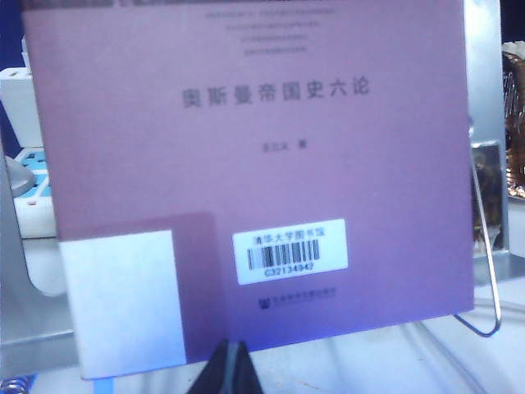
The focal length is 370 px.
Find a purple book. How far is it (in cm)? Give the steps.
Pixel: (246, 163)
Opposite edges: (52, 189), (470, 171)
Span in the image = √((470 - 52)² + (189 - 171)²) = 418 px
Actual span ≈ 14.0 cm
Depth = focal length · actual span / span in the image = 370 · 14.0 / 418 = 12.4 cm
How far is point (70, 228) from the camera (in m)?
0.118
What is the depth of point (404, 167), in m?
0.130
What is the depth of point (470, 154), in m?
0.135
